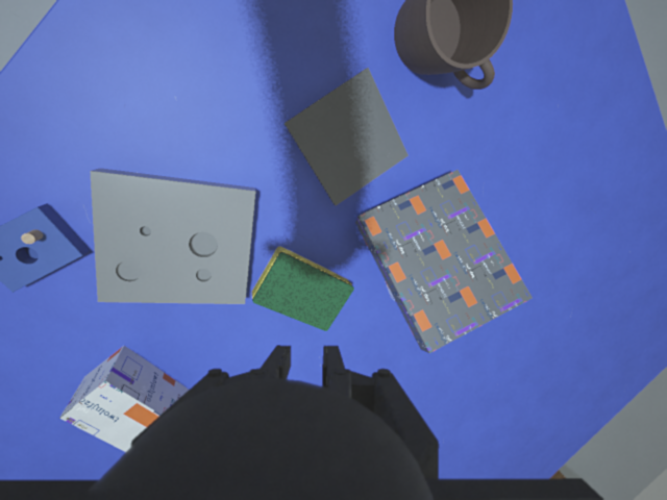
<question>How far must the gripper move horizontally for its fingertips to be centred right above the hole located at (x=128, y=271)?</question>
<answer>around 139 mm</answer>
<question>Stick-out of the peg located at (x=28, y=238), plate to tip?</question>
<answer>around 13 mm</answer>
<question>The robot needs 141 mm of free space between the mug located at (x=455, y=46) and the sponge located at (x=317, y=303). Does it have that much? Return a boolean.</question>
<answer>true</answer>
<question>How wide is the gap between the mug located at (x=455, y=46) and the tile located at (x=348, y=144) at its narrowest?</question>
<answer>around 37 mm</answer>
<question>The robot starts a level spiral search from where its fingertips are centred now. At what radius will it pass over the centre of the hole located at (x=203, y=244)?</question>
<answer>around 65 mm</answer>
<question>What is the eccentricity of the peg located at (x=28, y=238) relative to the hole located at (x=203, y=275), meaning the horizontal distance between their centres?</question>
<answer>around 144 mm</answer>
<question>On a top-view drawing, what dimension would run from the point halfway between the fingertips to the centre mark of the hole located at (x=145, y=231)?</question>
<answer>around 114 mm</answer>
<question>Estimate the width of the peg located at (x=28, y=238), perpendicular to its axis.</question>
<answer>around 9 mm</answer>
